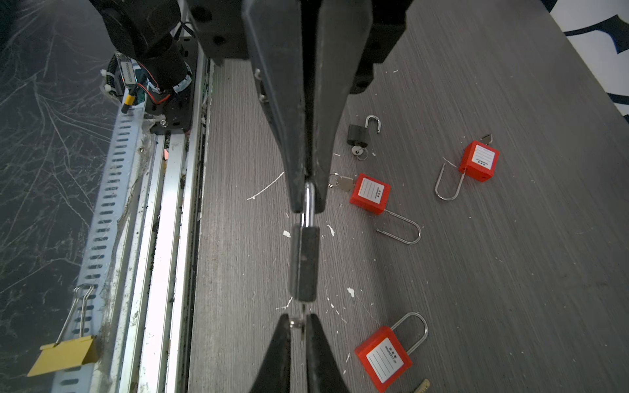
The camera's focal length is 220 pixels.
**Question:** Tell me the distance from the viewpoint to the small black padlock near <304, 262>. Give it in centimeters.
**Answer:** 8.8 centimeters, roughly.

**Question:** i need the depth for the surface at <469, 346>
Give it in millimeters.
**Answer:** 255 millimeters.

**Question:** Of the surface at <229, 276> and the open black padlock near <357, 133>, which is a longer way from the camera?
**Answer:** That would be the open black padlock near <357, 133>.

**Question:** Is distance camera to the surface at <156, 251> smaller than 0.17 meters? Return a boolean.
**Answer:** False

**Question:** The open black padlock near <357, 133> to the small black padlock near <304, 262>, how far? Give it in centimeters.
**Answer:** Somewhere around 29.3 centimeters.

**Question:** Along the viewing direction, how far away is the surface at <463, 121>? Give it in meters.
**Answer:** 0.369 meters, roughly.

